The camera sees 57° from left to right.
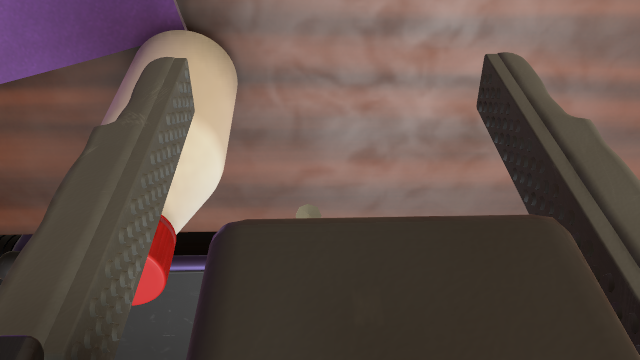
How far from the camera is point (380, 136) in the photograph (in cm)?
37.1

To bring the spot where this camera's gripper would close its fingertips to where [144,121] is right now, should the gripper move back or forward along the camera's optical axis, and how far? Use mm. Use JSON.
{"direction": "back", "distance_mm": 36}

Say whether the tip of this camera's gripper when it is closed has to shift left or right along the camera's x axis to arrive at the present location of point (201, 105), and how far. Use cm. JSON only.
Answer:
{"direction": "left", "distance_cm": 5.9}

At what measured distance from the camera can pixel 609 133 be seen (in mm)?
373

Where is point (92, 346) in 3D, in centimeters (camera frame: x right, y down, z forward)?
(-3.4, 2.5, 8.8)

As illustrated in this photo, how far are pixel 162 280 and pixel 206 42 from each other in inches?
5.97

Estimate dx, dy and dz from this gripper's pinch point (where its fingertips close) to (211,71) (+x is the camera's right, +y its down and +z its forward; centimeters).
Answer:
(-6.0, -2.8, 13.6)

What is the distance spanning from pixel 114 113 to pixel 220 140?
4.8cm

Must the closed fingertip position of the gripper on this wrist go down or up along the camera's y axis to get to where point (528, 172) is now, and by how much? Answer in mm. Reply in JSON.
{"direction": "down", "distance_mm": 26}

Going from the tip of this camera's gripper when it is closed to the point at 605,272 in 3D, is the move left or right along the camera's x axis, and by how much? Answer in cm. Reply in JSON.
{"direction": "right", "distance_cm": 4.2}

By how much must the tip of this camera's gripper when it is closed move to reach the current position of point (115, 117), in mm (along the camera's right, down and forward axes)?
(-94, 0, 93)

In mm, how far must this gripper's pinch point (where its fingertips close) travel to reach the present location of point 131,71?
166

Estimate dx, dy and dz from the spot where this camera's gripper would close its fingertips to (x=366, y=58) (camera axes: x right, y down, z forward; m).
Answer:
(0.022, -0.043, 0.175)

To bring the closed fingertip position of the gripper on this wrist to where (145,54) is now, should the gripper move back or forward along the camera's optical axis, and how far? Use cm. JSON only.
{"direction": "forward", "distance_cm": 13.9}

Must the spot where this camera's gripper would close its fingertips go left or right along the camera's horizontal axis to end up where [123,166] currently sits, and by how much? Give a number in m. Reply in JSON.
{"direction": "left", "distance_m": 0.043}

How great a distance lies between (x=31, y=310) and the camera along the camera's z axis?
0.085 meters

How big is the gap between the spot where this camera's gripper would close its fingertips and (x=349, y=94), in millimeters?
190

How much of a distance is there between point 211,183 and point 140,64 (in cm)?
7.7

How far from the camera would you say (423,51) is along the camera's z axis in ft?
1.115

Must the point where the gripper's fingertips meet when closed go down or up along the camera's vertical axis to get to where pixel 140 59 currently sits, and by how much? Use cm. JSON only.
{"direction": "up", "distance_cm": 3.5}
